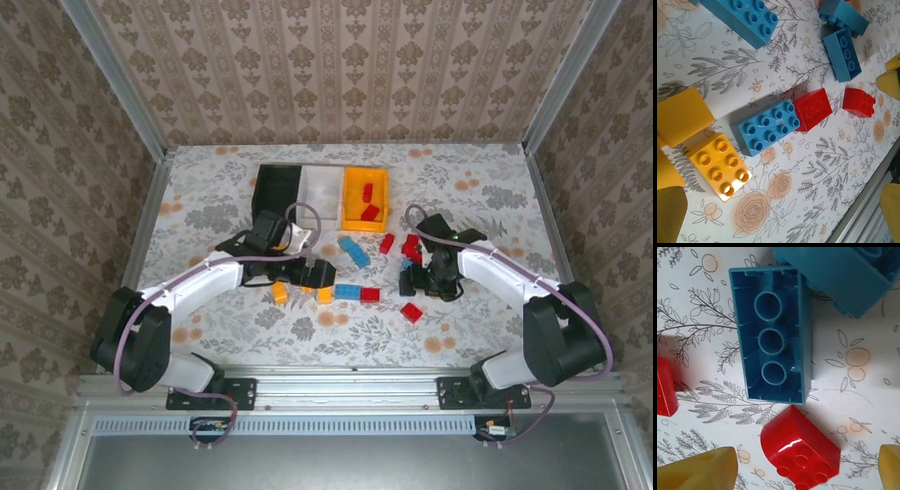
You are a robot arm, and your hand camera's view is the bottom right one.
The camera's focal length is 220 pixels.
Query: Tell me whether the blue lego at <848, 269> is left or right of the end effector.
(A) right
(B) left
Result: (A) right
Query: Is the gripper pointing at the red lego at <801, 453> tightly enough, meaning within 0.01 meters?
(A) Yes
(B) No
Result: (B) No
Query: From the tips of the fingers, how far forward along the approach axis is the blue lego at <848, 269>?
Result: 0.010 meters
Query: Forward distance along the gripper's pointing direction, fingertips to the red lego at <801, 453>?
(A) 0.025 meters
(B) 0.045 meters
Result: (A) 0.025 meters
